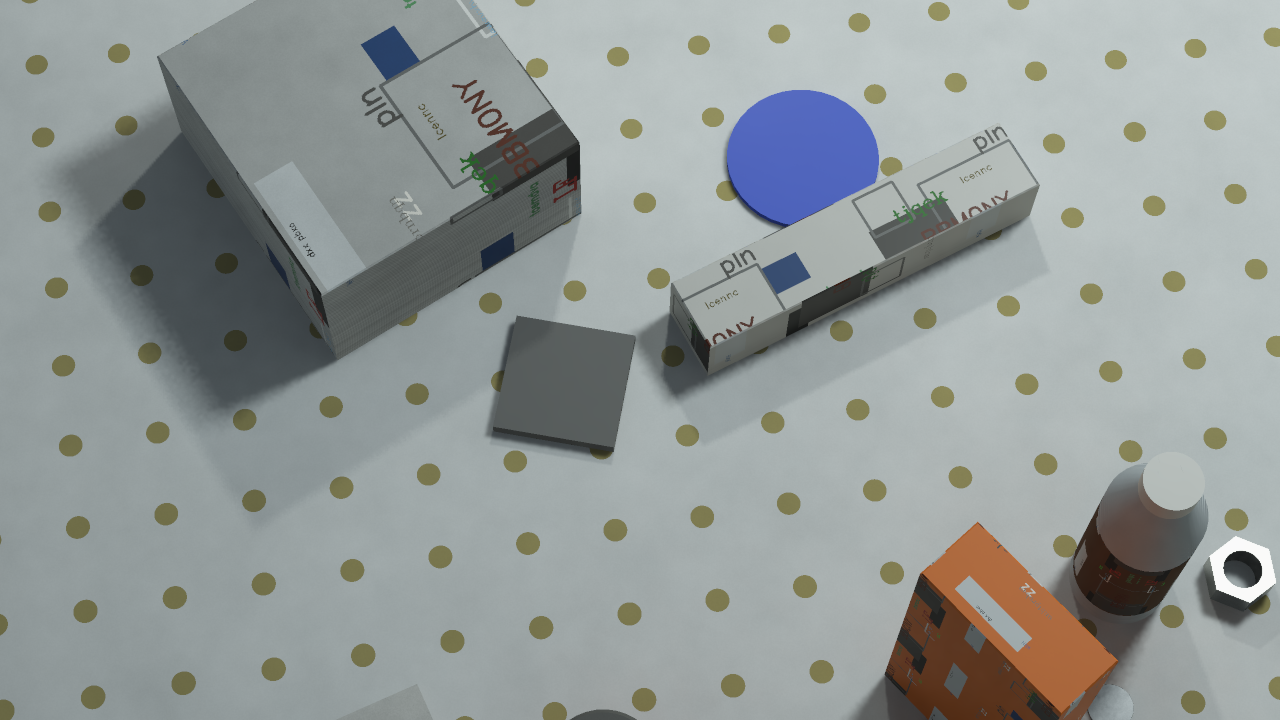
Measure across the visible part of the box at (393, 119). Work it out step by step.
Real size ≈ 17.6 cm
Endpoints: (238, 213), (510, 49)
Size in the image = sqrt((510 - 238)^2 + (213 - 49)^2) = 318 px
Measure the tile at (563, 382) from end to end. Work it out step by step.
Real size ≈ 6.7 cm
Endpoints: (504, 373), (624, 393)
Size in the image = sqrt((624 - 504)^2 + (393 - 373)^2) = 122 px
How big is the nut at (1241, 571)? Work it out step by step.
Real size ≈ 4.0 cm
Endpoints: (1210, 596), (1268, 551)
Size in the image = sqrt((1268 - 1210)^2 + (596 - 551)^2) = 73 px
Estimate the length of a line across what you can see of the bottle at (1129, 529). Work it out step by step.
Real size ≈ 5.1 cm
Endpoints: (1095, 511), (1187, 561)
Size in the image = sqrt((1187 - 1095)^2 + (561 - 511)^2) = 105 px
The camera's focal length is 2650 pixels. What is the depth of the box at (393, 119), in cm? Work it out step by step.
Depth = focal length * real size / size in the image = 2650 * 17.6 / 318 = 146.7 cm
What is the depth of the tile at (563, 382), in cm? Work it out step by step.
Depth = focal length * real size / size in the image = 2650 * 6.7 / 122 = 145.5 cm
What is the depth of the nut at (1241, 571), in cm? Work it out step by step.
Depth = focal length * real size / size in the image = 2650 * 4.0 / 73 = 145.2 cm
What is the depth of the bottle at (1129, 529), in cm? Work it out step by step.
Depth = focal length * real size / size in the image = 2650 * 5.1 / 105 = 128.7 cm
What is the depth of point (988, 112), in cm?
152.3
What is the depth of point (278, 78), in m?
1.426
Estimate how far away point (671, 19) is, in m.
1.544
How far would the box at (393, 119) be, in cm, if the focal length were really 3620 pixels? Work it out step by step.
Depth = focal length * real size / size in the image = 3620 * 17.6 / 318 = 200.4 cm
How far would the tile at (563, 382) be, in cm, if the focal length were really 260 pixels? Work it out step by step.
Depth = focal length * real size / size in the image = 260 * 6.7 / 122 = 14.3 cm
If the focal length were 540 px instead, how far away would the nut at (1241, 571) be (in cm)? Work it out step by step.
Depth = focal length * real size / size in the image = 540 * 4.0 / 73 = 29.6 cm
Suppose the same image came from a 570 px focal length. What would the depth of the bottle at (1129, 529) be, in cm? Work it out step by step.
Depth = focal length * real size / size in the image = 570 * 5.1 / 105 = 27.7 cm
